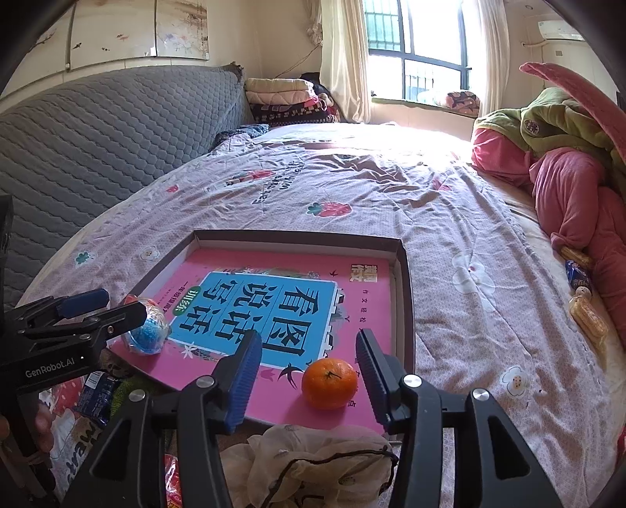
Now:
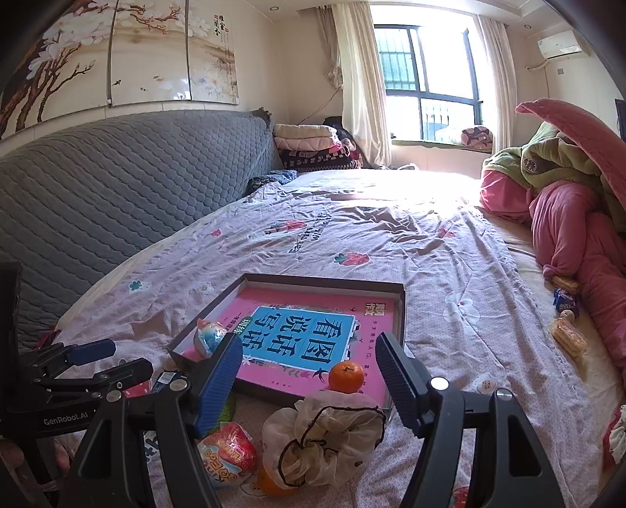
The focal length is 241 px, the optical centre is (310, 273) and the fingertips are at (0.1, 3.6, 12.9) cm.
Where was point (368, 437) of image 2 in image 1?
[369, 490]
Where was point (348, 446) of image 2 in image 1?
[337, 506]
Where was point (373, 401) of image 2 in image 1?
[374, 435]
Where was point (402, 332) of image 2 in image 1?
[408, 303]
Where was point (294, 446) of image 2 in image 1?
[261, 506]
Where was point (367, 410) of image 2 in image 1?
[368, 454]
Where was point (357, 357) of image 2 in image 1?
[342, 346]
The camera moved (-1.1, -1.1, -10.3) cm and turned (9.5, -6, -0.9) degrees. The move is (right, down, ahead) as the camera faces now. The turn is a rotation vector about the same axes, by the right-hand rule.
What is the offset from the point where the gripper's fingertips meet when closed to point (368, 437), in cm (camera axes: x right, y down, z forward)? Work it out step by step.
Match in image 1: (369, 490)
Lens distortion: too large to triangulate
Estimated depth ≈ 16.5 cm
Right of the camera ≈ 4.9 cm
Down from the camera ≈ 13.9 cm
From the fingertips = (right, down, depth) - fingertips = (4.9, 13.9, 16.5) - (0.1, 3.6, 12.9) = (4.8, 10.3, 3.6) cm
Would the fingertips close on that exact spot? no
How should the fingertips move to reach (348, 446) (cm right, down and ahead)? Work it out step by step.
Match in image 1: (337, 506)
Lens distortion: too large to triangulate
Estimated depth ≈ 15.9 cm
Right of the camera ≈ 3.1 cm
Down from the camera ≈ 14.3 cm
From the fingertips = (right, down, depth) - fingertips = (3.1, 14.3, 15.9) - (0.1, 3.6, 12.9) = (3.0, 10.7, 3.0) cm
Would the fingertips close on that exact spot? no
